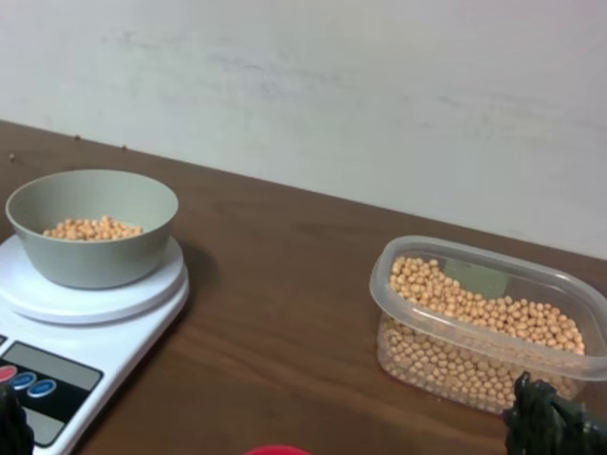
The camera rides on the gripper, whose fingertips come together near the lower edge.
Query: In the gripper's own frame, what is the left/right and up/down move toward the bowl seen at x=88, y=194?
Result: Left: 0.143 meters; down: 0.039 meters.
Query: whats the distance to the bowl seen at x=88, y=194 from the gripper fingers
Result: 0.343 meters.
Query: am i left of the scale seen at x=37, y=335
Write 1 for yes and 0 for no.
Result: 0
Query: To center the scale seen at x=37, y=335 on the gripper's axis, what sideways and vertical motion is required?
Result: Left: 0.145 meters; down: 0.100 meters.
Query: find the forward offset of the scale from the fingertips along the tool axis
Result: 0.192 meters.
